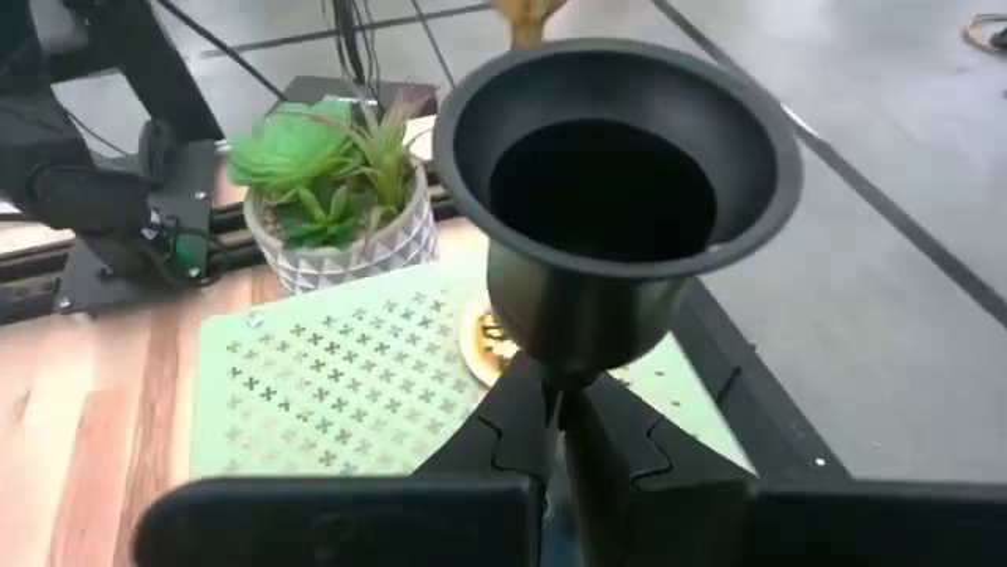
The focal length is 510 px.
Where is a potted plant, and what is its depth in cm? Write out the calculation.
Location: (337, 203)
Edges: (245, 206), (424, 174)
Apparent size = √((424 − 245)² + (206 − 174)²) = 182 px
Real size ≈ 12.5 cm
Distance = focal length × real size / apparent size = 510 × 12.5 / 182 = 35.0 cm
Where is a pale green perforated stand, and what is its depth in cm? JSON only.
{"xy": [337, 386], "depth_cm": 23.9}
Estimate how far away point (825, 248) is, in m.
1.50
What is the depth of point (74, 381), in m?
0.42
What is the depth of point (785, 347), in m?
1.30
